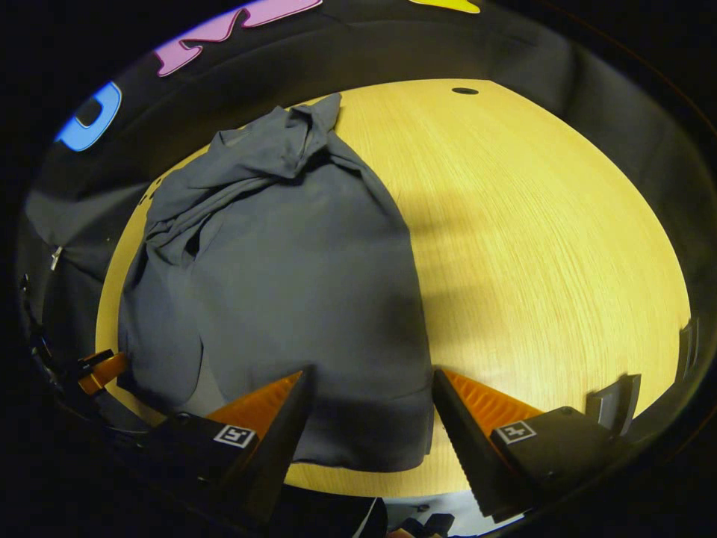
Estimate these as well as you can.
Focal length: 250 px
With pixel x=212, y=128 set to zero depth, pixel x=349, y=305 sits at -28.9 cm.
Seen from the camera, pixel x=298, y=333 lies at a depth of 17.1 cm.
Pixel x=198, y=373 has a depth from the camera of 17.4 cm.
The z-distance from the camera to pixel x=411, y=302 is 16.3 cm.
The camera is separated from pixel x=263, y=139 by 27.3 cm.
